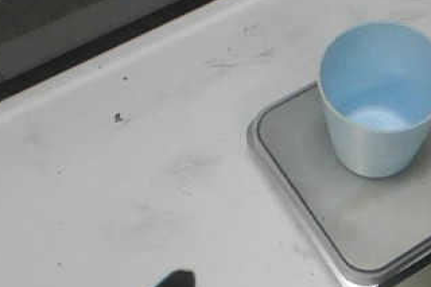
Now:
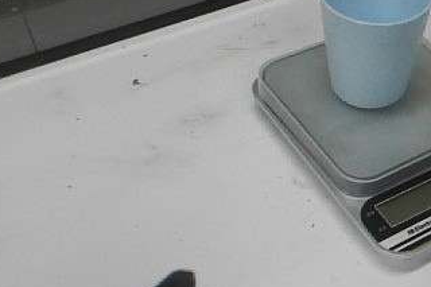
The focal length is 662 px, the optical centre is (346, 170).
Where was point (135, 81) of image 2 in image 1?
[117, 116]
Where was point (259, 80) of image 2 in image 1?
[253, 131]
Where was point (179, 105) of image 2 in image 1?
[168, 149]
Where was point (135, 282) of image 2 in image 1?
out of view
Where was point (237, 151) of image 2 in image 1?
[234, 211]
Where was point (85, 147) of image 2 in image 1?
[71, 211]
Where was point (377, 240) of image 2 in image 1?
out of view
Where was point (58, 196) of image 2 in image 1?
[48, 277]
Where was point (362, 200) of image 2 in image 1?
out of view
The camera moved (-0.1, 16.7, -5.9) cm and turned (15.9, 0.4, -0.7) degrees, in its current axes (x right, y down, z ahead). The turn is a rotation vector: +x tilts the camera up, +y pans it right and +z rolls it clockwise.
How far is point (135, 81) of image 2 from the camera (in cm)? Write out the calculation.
Match in image 1: (117, 116)
Lens distortion: small
Without the rotation = (117, 116) rotated by (-15.9, -0.4, 0.7) degrees = (108, 299)
Shift in y = 299 - 81 = 218 px
Pixels from centre = 299 - 170 = 129 px
Depth = (focal length * move down - pixels from centre * move ahead) / shift = (662 * 16.7 - 129 * (-5.9)) / 218 = (11055.4 - (-761.1)) / 218 = 11816.5 / 218 = 54.2 cm
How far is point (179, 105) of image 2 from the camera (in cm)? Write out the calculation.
Match in image 1: (168, 149)
Lens distortion: small
Without the rotation = (168, 149) rotated by (-15.9, -0.4, 0.7) degrees = (157, 334)
Shift in y = 334 - 105 = 229 px
Pixels from centre = 334 - 170 = 164 px
Depth = (focal length * move down - pixels from centre * move ahead) / shift = (662 * 16.7 - 164 * (-5.9)) / 229 = (11055.4 - (-967.6)) / 229 = 12023 / 229 = 52.5 cm
